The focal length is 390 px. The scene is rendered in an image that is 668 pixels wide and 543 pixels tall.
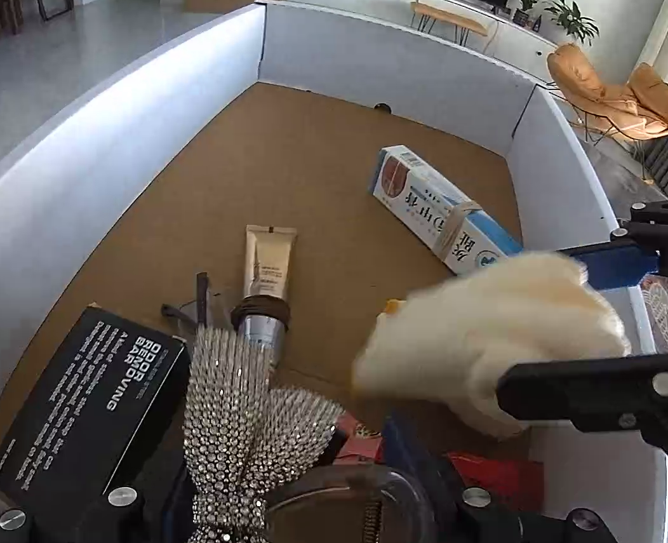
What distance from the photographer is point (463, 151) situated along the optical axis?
1.258 ft

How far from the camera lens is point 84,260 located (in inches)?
8.64

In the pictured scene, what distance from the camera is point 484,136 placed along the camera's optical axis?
0.387m

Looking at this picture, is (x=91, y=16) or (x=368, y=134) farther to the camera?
(x=91, y=16)

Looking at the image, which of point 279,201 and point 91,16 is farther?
point 91,16

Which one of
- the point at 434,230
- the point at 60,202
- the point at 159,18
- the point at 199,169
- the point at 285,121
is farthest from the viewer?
the point at 159,18

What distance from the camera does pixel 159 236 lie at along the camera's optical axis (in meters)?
0.244

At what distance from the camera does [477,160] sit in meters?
0.378

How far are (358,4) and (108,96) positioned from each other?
2878 millimetres

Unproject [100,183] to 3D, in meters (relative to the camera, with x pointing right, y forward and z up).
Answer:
(-0.150, 0.220, 0.063)

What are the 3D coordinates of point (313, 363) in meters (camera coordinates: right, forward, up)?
(-0.011, 0.207, -0.049)

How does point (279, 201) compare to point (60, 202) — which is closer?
point (60, 202)

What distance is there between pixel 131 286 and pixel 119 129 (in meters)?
0.108

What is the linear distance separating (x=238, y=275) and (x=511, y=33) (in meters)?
2.932

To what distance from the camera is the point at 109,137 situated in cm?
21.5

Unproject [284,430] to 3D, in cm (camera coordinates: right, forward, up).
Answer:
(-1.2, 9.1, -3.9)

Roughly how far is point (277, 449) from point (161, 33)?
2.696m

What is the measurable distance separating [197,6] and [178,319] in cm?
302.9

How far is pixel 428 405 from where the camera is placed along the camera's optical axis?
0.647ft

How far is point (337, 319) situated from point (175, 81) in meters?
0.223

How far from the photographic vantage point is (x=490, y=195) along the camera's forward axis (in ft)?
1.108

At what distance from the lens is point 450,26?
2.314 meters

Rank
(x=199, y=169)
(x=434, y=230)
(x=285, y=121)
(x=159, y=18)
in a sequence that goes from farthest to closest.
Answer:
(x=159, y=18) → (x=285, y=121) → (x=199, y=169) → (x=434, y=230)
